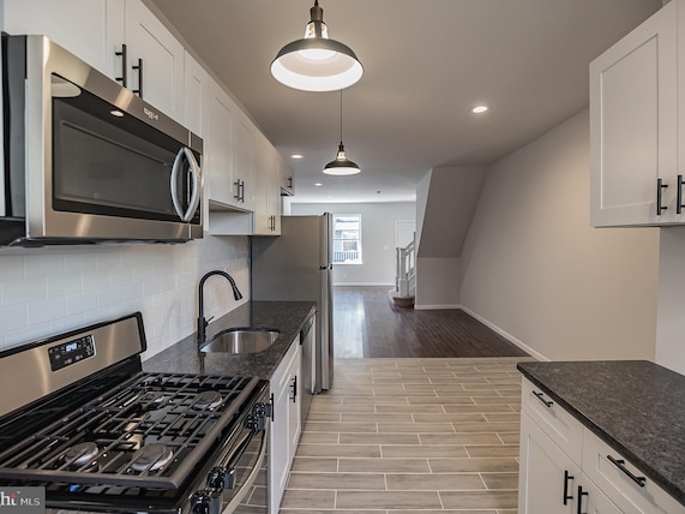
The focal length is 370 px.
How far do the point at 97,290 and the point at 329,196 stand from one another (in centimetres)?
885

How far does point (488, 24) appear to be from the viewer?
214 centimetres

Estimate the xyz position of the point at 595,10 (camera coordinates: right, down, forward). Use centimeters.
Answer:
(139, -135, 201)

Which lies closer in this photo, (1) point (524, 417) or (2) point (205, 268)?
(1) point (524, 417)

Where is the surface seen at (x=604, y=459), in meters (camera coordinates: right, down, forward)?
(0.81, 0.62, 1.13)

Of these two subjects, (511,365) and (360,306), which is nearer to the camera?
(511,365)

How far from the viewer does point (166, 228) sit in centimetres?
125

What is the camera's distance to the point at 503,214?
5.56 metres

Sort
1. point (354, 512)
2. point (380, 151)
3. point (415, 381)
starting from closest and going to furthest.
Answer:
1. point (354, 512)
2. point (415, 381)
3. point (380, 151)

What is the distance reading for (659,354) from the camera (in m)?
1.71

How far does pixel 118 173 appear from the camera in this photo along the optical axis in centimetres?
104

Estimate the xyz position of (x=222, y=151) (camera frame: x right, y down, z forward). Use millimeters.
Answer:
(-636, -557, 1961)

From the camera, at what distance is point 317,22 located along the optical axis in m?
1.38

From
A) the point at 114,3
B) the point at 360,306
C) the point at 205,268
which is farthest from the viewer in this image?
the point at 360,306

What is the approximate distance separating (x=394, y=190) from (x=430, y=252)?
6.75ft

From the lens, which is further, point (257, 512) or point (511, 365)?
point (511, 365)

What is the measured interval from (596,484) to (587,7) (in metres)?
2.29

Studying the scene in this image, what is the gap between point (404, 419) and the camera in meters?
3.04

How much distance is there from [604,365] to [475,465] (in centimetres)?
116

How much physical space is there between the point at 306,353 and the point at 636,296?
2.70m

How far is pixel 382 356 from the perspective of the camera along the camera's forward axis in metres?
4.73

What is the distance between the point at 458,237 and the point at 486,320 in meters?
1.79

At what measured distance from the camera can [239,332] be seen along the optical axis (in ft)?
7.95
